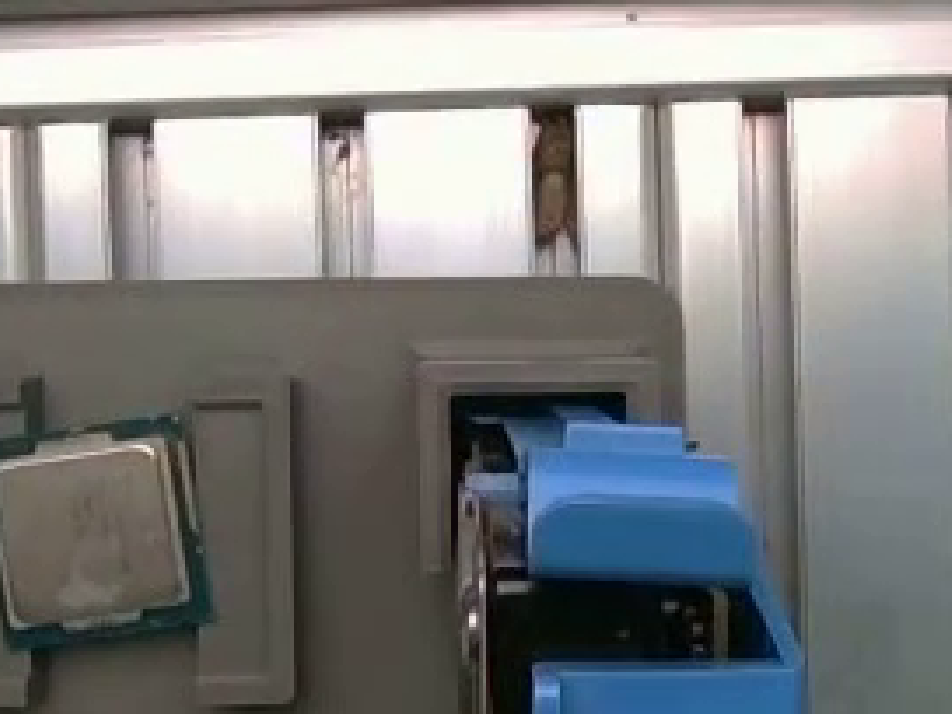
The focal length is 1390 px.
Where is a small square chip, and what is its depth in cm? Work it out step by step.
Pixel: (89, 505)
Opposite edges: (79, 427), (110, 635)
Apparent size = sqrt((110 - 79)**2 + (635 - 427)**2) = 210 px
Actual size ~ 3.7 cm
Distance = focal length * actual size / apparent size = 1390 * 3.7 / 210 = 24.5 cm
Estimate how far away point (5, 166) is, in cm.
26.1
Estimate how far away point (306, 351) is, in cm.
25.4
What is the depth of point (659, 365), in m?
0.255
